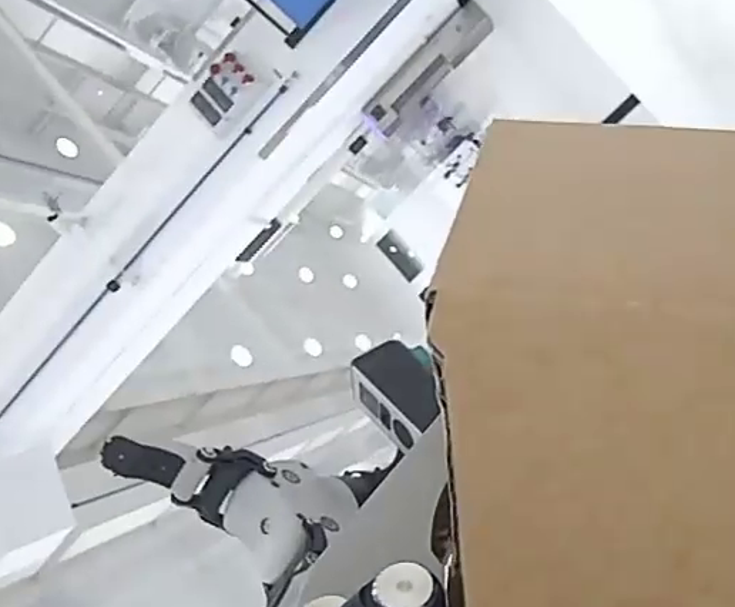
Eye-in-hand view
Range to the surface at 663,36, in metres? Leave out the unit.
0.461
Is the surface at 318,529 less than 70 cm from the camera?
yep
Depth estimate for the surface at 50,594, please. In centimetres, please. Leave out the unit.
404.2
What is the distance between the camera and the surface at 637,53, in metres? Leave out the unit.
0.528
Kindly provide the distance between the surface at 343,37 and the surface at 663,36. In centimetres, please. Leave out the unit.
323.6
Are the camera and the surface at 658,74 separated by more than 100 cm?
nope
